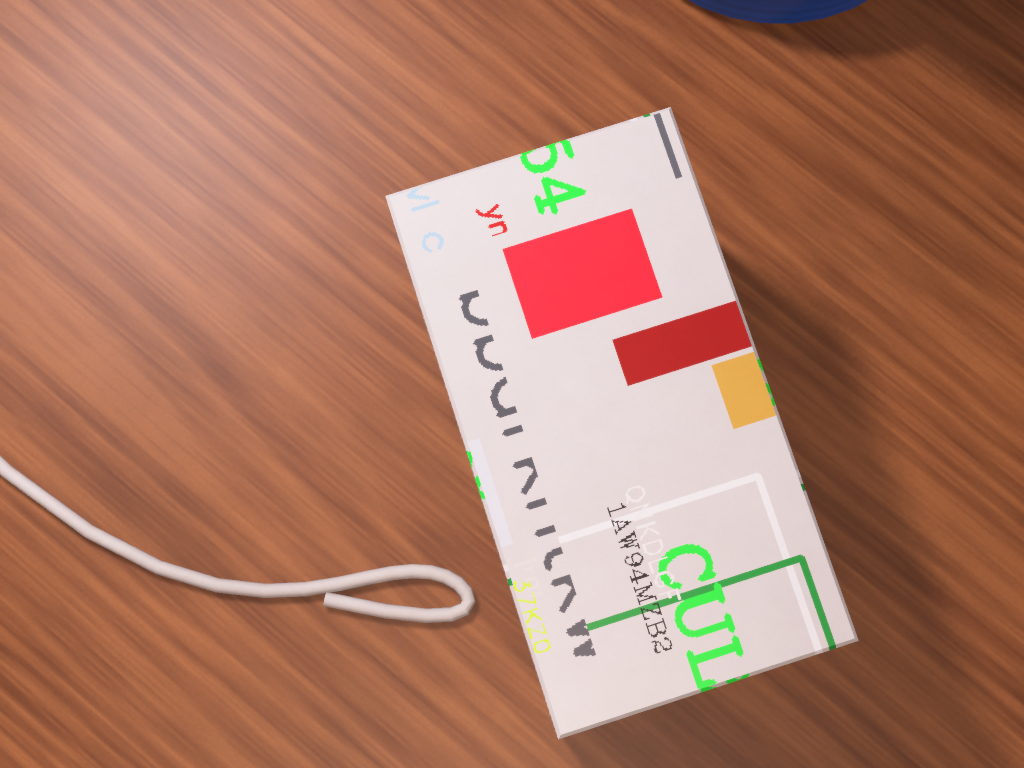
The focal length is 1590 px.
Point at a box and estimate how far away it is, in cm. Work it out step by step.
Location: (618, 423)
Edges: (531, 151), (707, 689)
Size in pixels = sqrt((707 - 531)^2 + (689 - 151)^2) = 566 px
Actual size: about 12.5 cm
Depth = focal length * actual size / size in pixels = 1590 * 12.5 / 566 = 35.1 cm
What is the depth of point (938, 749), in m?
0.411
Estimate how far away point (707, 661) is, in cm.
34.0
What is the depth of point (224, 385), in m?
0.428
